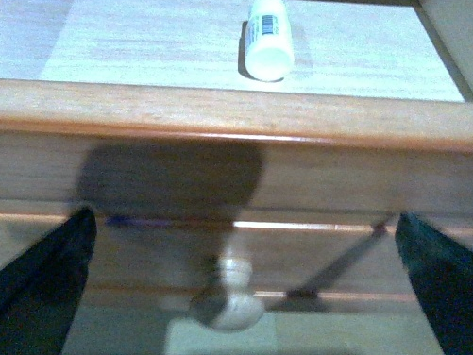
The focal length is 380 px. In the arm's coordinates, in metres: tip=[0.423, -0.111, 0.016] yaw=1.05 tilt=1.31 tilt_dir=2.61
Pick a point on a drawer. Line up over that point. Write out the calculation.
Drawer: pixel (77, 72)
Going straight down, the gripper lands at: (244, 223)
Gap right in the image: about -0.091 m
Gap up in the image: about 0.144 m
Image right, in the arm's axes = (cos(yaw), sin(yaw)) = (cos(1.05), sin(1.05)) = (0.498, 0.867)
Image up, in the arm's axes = (-sin(yaw), cos(yaw)) = (-0.867, 0.498)
Move = gap right * image right + gap up * image up = -0.091 * (0.498, 0.867) + 0.144 * (-0.867, 0.498) = (-0.170, -0.007) m
Target = tip + move = (0.423, -0.111) + (-0.170, -0.007) = (0.253, -0.118) m
Length of the move = sqrt((-0.170)^2 + (-0.007)^2) = 0.170 m
Lined up to begin with (within 0.02 m)? 0.170 >= 0.02, so no
